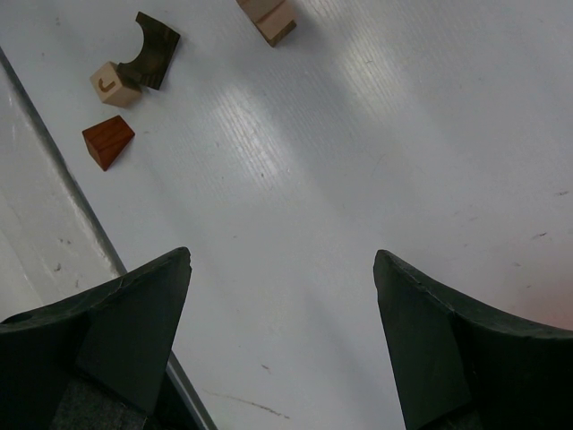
Query: By how much, and which way, is the reddish wedge off to the side of the gripper (cm)?
Result: Left 18.7 cm
Query: What about the arch block, within 20 cm of the jaw tips?
Result: No
Query: From this vantage point, how far off is the lettered cube (cm)?
Result: ~33.9 cm
Query: Moving forward 26 cm along where it's aimed, does the hand stay short of the reddish wedge?
Result: No
